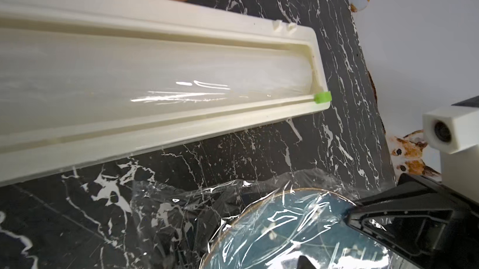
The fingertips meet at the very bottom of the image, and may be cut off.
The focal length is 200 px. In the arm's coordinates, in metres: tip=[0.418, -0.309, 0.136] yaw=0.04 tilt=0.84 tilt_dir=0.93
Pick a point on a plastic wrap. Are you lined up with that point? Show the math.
Plastic wrap: pixel (236, 231)
Where the gripper would land if lowered vertically: (167, 228)
Error right in the image ≈ 0.030 m
Error up in the image ≈ 0.006 m
Image right, in the arm's axes = (cos(yaw), sin(yaw)) = (cos(0.04), sin(0.04)) = (0.999, 0.040)
Image up, in the arm's axes = (-sin(yaw), cos(yaw)) = (-0.040, 0.999)
Move = error right * image right + error up * image up = 0.030 * (0.999, 0.040) + 0.006 * (-0.040, 0.999) = (0.030, 0.007) m
Goal = tip + move = (0.418, -0.309) + (0.030, 0.007) = (0.448, -0.302) m
Length of the move = sqrt(0.030^2 + 0.007^2) = 0.031 m
Lined up (within 0.02 m)? 0.031 >= 0.02, so no
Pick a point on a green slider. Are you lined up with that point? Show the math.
Green slider: pixel (322, 97)
Where the gripper would land if lowered vertically: (167, 228)
Error right in the image ≈ 0.133 m
Error up in the image ≈ 0.128 m
Image right, in the arm's axes = (cos(yaw), sin(yaw)) = (cos(0.04), sin(0.04)) = (0.999, 0.040)
Image up, in the arm's axes = (-sin(yaw), cos(yaw)) = (-0.040, 0.999)
Move = error right * image right + error up * image up = 0.133 * (0.999, 0.040) + 0.128 * (-0.040, 0.999) = (0.128, 0.133) m
Goal = tip + move = (0.418, -0.309) + (0.128, 0.133) = (0.546, -0.176) m
Length of the move = sqrt(0.128^2 + 0.133^2) = 0.185 m
Lined up (within 0.02 m)? 0.185 >= 0.02, so no
